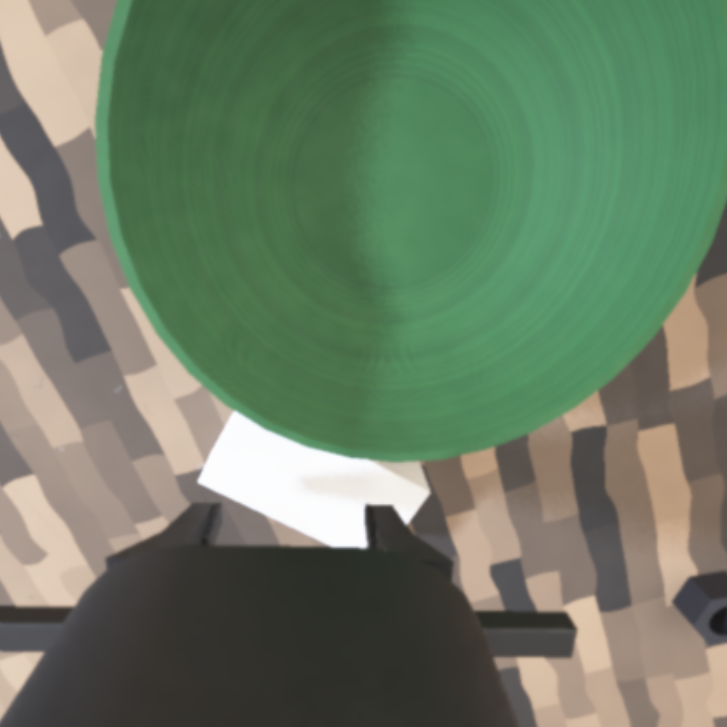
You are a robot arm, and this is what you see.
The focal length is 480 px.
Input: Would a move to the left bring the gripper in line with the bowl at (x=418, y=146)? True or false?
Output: false
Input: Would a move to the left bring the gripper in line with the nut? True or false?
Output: false
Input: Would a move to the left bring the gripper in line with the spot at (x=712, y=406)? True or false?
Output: false
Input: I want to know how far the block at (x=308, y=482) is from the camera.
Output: About 17.2cm from the camera.
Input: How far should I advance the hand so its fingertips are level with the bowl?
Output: The bowl is 3.4cm ahead.
